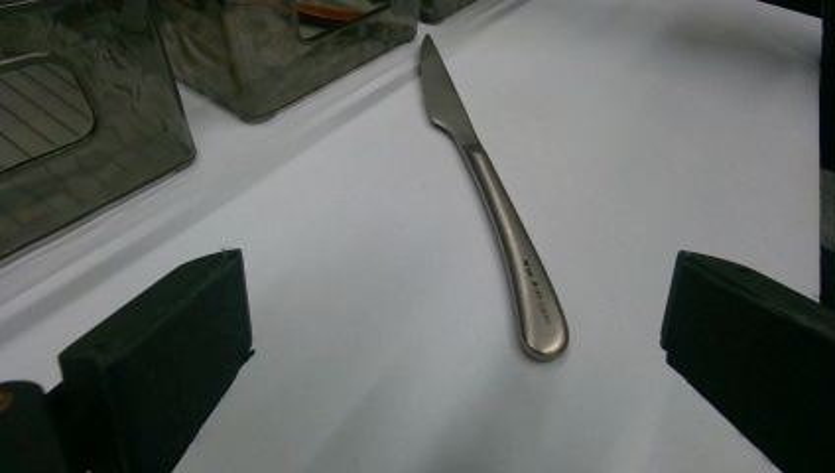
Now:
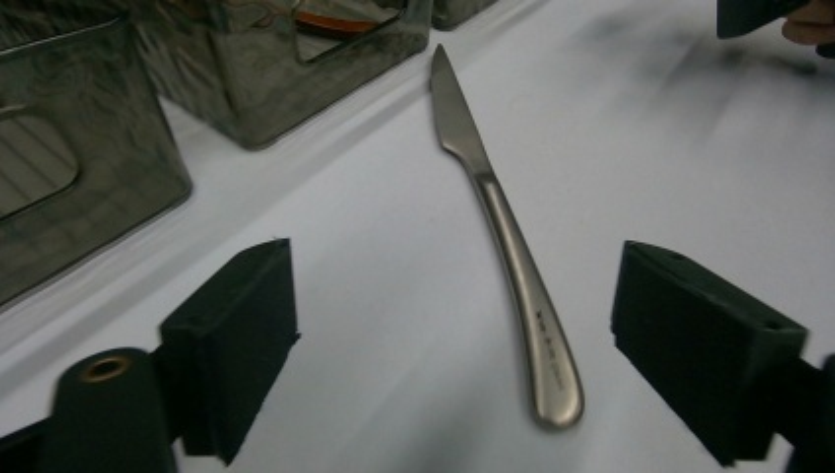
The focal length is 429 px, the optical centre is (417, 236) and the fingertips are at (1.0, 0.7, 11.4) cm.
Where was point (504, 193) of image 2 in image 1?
[492, 162]
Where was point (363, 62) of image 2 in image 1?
[356, 47]
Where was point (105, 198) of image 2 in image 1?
[110, 159]
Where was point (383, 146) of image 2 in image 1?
[376, 122]
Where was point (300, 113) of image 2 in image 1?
[297, 91]
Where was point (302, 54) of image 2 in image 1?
[302, 32]
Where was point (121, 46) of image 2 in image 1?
[141, 10]
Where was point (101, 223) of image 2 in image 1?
[107, 182]
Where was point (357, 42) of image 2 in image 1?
[349, 27]
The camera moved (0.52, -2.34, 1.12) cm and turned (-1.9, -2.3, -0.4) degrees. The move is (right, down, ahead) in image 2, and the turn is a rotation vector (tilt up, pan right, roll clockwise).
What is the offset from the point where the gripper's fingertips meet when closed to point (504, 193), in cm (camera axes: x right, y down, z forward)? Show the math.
Same point in image 1: (492, 162)
Lens distortion: small
Without the rotation = (492, 162) rotated by (1.9, 2.3, 0.4) degrees = (511, 147)
Parallax in y = 147 - 193 = -46 px
Pixels from centre = 147 - 236 = -89 px
Depth = (focal length * move down - pixels from centre * move ahead) / parallax = (429 * (-2.34) - (-89) * 1.12) / (-46) = (-1003.86 - (-99.68)) / (-46) = -904.18 / (-46) = 19.7 cm
Right of the camera = (x - centre x) * depth / focal length = (504 - 417) * 19.7 / 429 = 4.0 cm
Down from the camera = (y - centre y) * depth / focal length = (193 - 236) * 19.7 / 429 = -2.0 cm
Offset = (right, down, depth) - fingertips = (4.0, -2.0, 19.7) - (1.0, 0.7, 11.4) = (3.0, -2.7, 8.3) cm
Between the fingers? no
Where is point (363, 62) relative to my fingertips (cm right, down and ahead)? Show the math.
Same point in image 1: (356, 47)
Lens distortion: small
Without the rotation = (356, 47) rotated by (1.9, 2.3, 0.4) degrees = (374, 30)
Parallax in y = 30 - 62 = -32 px
Pixels from centre = 30 - 236 = -206 px
Depth = (focal length * move down - pixels from centre * move ahead) / parallax = (429 * (-2.34) - (-206) * 1.12) / (-32) = (-1003.86 - (-230.72)) / (-32) = -773.14 / (-32) = 24.2 cm
Right of the camera = (x - centre x) * depth / focal length = (363 - 417) * 24.2 / 429 = -3.0 cm
Down from the camera = (y - centre y) * depth / focal length = (62 - 236) * 24.2 / 429 = -9.8 cm
Offset = (right, down, depth) - fingertips = (-3.0, -9.8, 24.2) - (1.0, 0.7, 11.4) = (-4.0, -10.5, 12.8) cm
Between the fingers? no
